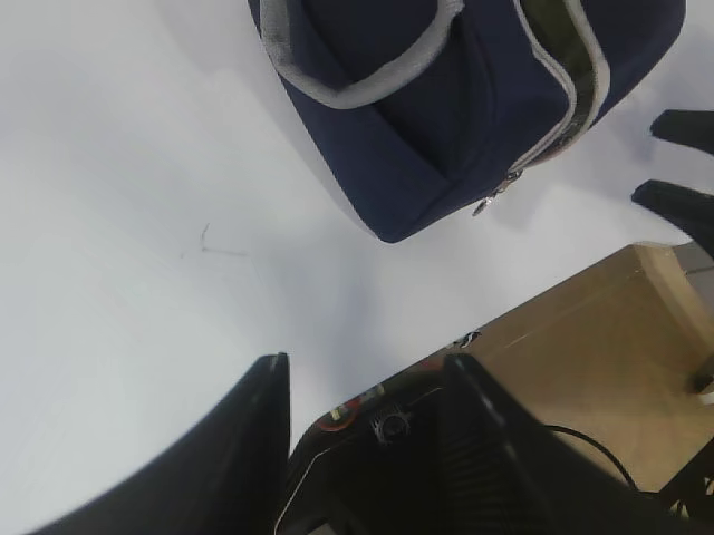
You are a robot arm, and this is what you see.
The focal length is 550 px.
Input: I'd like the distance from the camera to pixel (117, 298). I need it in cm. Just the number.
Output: 38.6
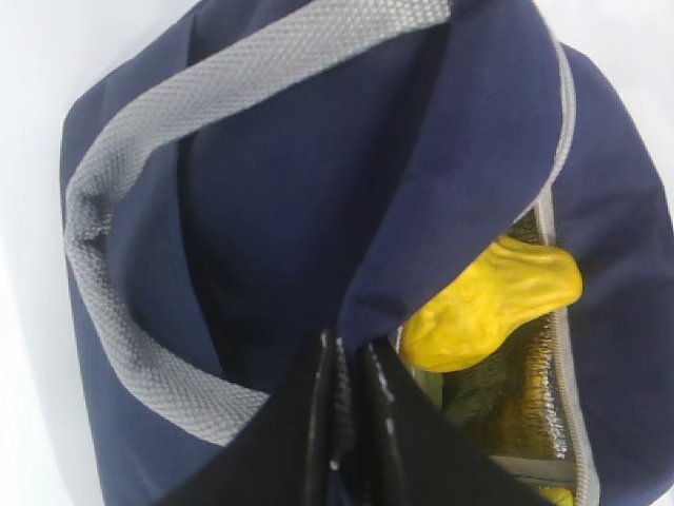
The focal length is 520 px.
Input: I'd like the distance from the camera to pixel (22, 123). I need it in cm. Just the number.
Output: 25.9
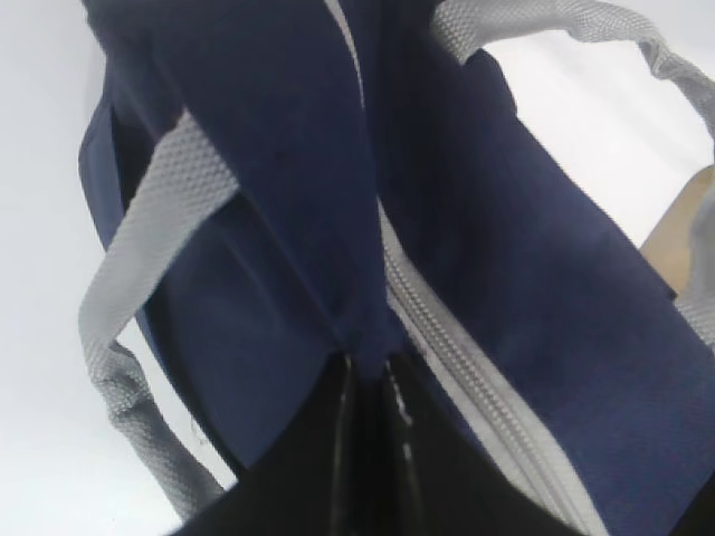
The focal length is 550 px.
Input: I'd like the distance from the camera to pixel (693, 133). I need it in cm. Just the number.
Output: 38.8
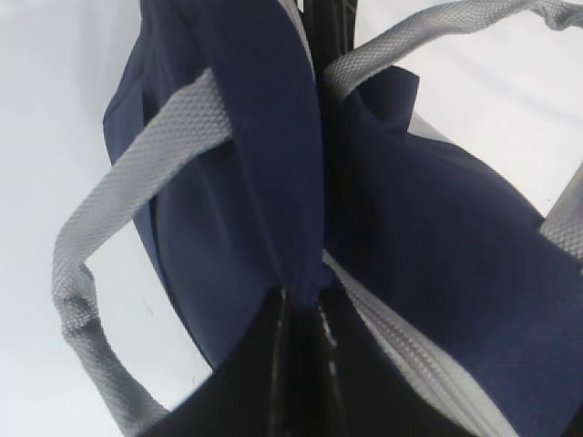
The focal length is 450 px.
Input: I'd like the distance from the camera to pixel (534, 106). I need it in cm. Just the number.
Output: 36.1
